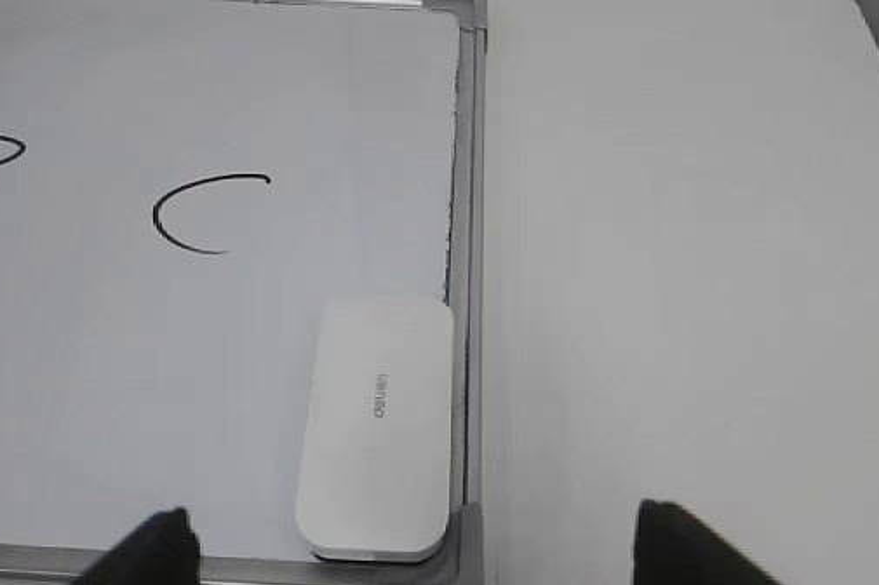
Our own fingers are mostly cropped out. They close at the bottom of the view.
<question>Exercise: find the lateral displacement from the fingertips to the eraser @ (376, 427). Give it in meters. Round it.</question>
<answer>Left by 0.01m.</answer>
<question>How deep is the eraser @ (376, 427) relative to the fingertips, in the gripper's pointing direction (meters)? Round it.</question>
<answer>0.22m.</answer>
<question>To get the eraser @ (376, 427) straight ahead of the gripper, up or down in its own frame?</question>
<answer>Down.</answer>
